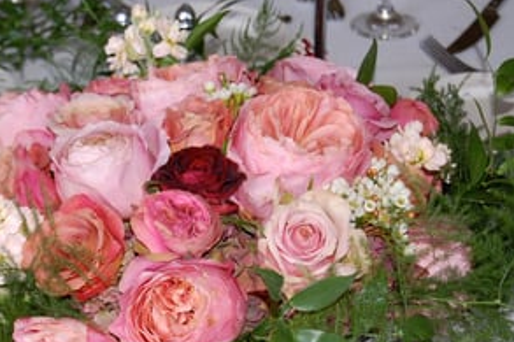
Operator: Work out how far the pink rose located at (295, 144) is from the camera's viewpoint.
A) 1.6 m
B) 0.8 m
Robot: A) 1.6 m
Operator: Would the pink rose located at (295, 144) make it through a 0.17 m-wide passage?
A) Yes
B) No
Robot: A) Yes
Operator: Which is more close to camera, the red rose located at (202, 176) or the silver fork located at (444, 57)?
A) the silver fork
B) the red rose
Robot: B) the red rose
